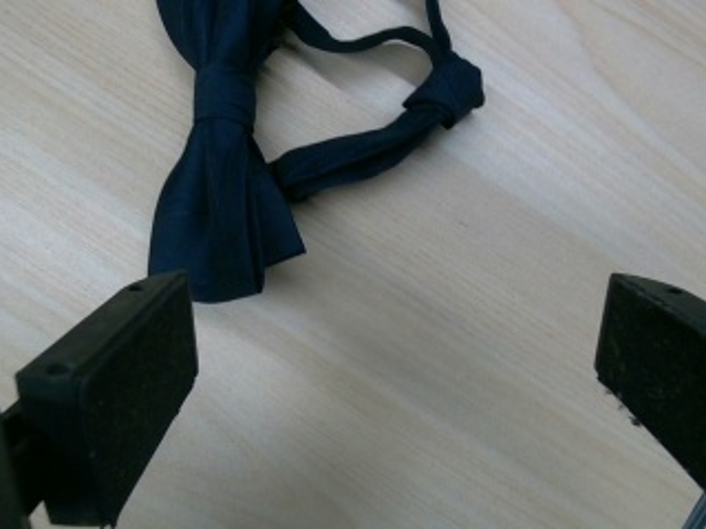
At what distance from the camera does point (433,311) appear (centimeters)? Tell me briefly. The estimated depth of point (433,311) from the camera is 16.8 cm.
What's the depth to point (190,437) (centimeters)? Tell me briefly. From where the picture was taken, point (190,437) is about 16.4 cm away.
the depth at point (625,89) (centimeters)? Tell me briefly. Point (625,89) sits 17.0 cm from the camera.
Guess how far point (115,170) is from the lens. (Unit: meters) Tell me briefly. In camera coordinates, point (115,170) has a depth of 0.164 m.
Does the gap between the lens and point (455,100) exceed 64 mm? Yes.
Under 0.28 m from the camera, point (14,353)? Yes.
